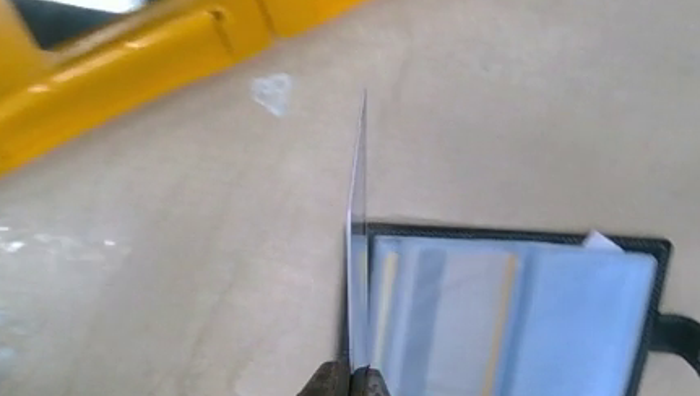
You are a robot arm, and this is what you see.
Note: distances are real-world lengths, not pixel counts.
The straight-line distance between point 106,172 and point 449,208 is 14.7 centimetres.
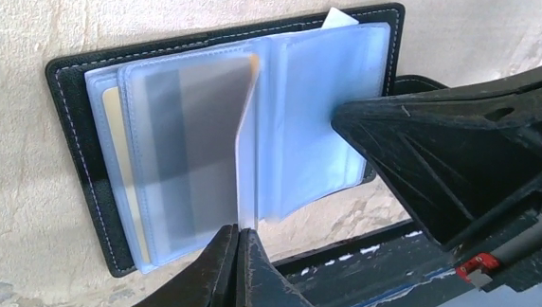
The straight-line distance between point 132,286 and point 352,224 is 14.5 centimetres.
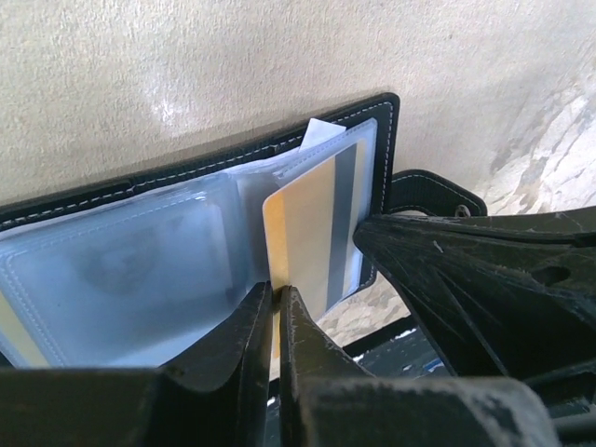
The straight-line distance between point 534,308 and point 408,88 is 9.1 centimetres.
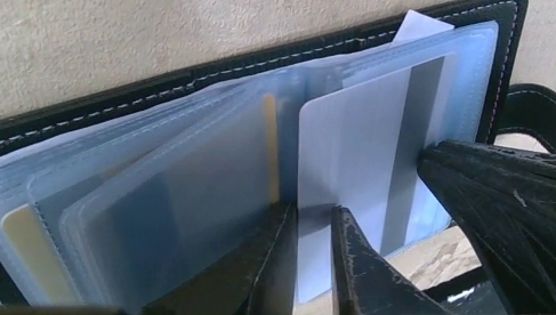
The straight-line distance between point 466,148 and point 145,17 is 9.8 centimetres.
